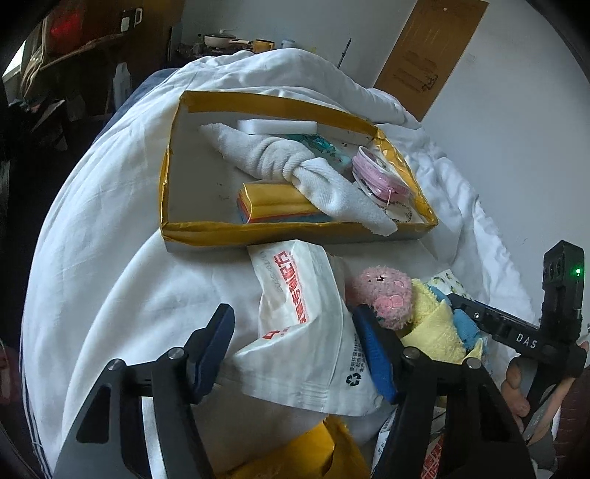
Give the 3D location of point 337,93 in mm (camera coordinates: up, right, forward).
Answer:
(495, 141, 599)

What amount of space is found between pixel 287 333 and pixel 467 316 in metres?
0.154

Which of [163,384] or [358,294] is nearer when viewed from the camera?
[163,384]

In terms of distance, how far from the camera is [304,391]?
82 mm

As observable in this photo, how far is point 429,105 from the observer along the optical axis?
1.488 meters

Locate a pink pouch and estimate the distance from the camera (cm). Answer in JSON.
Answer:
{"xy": [376, 177], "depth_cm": 22.0}

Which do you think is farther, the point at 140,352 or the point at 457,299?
the point at 457,299

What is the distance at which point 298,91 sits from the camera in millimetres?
401

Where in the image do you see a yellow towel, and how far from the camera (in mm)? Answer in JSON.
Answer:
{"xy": [435, 321], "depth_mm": 122}

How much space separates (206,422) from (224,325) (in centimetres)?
5.5

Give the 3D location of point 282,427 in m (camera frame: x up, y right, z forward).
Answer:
(-0.091, -0.006, 0.087)

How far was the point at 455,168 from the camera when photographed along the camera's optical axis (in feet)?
2.388

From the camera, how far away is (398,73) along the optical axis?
173.8cm

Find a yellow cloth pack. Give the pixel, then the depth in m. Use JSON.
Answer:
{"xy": [277, 203], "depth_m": 0.169}

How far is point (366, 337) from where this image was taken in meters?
0.091

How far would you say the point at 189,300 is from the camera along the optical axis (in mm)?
126

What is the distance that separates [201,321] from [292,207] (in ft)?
0.346

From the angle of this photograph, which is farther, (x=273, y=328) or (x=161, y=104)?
(x=161, y=104)

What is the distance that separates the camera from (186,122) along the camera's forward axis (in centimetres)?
20.4

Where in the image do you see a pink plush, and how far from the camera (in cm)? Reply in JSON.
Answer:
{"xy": [387, 295], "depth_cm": 14.0}

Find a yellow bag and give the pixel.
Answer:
[313, 453]

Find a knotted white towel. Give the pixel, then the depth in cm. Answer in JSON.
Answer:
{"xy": [288, 162], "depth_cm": 17.1}

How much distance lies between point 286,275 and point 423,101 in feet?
7.597
